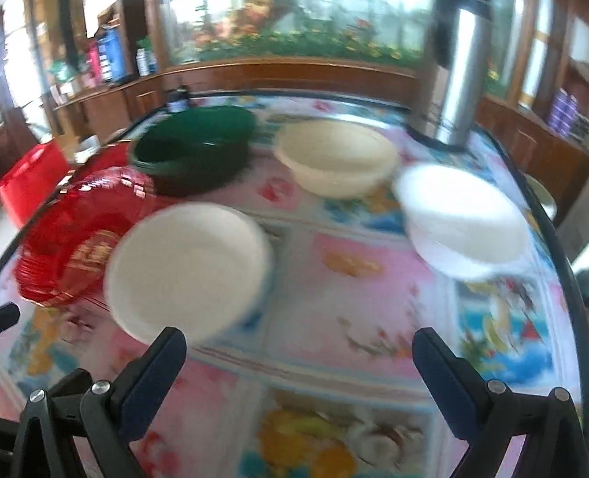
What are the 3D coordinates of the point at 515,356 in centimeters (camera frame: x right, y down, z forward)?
(19.6, 10.2, 16.3)

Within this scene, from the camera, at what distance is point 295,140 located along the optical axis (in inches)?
12.56

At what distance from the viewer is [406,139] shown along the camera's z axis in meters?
0.41

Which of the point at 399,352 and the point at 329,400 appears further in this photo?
the point at 399,352

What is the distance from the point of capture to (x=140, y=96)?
1184 mm

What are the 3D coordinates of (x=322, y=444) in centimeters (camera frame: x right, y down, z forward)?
(1.8, 13.3, 13.9)

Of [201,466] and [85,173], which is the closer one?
[201,466]

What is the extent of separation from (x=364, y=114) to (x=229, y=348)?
0.47 meters

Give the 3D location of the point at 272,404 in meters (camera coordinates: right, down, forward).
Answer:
(-0.016, 0.112, 0.160)

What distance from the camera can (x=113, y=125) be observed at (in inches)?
50.66

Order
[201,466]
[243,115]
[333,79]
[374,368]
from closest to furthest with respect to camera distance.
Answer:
[201,466]
[374,368]
[243,115]
[333,79]

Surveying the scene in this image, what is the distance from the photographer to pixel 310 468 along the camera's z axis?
0.418 ft

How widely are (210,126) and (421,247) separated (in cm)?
34.8

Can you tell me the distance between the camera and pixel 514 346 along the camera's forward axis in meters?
0.17

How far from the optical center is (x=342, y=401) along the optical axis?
16.0 cm

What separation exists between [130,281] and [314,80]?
1.19 m

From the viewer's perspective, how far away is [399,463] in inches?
4.89

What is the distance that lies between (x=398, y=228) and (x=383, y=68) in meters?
1.06

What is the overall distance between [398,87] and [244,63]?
713mm

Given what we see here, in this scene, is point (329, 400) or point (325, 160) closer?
point (329, 400)

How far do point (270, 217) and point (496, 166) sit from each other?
0.41 meters

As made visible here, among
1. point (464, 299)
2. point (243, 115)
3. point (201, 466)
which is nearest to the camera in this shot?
point (201, 466)

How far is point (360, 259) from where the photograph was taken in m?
0.24
